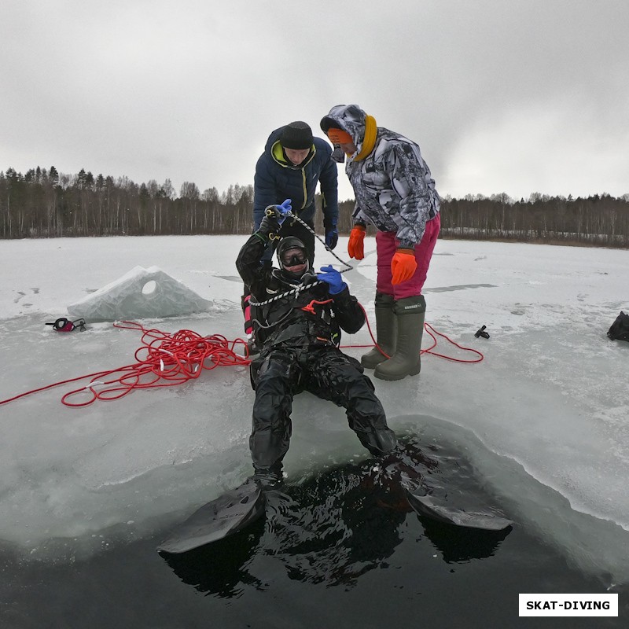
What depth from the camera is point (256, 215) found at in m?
3.10

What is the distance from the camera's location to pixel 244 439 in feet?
6.28

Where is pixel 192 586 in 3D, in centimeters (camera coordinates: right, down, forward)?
(-36, 80, 119)

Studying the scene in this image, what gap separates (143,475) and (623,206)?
52316 millimetres

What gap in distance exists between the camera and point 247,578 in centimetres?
121

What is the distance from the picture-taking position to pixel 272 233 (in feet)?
7.97

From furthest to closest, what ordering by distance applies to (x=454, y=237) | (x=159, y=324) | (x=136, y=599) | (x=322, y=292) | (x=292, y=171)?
1. (x=454, y=237)
2. (x=159, y=324)
3. (x=292, y=171)
4. (x=322, y=292)
5. (x=136, y=599)

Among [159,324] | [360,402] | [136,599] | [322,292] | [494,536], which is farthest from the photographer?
[159,324]

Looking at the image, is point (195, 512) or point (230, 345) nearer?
point (195, 512)

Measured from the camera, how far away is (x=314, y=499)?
4.98 ft

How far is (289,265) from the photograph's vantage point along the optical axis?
246 cm

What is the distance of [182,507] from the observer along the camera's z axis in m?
1.51

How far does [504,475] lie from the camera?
1.70m

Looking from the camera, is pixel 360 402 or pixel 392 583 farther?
pixel 360 402

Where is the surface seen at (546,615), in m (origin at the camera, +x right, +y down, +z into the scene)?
(0.64, 0.82, 1.12)

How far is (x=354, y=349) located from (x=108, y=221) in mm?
42845

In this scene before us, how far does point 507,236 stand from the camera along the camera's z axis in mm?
41344

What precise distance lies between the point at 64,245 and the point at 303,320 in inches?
661

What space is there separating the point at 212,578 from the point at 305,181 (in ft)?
8.45

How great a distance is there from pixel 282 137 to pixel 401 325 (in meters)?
1.47

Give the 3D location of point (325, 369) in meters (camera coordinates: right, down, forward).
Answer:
(0.06, 0.27, 2.04)

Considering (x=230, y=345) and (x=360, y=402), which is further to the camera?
(x=230, y=345)

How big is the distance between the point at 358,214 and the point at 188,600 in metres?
2.51
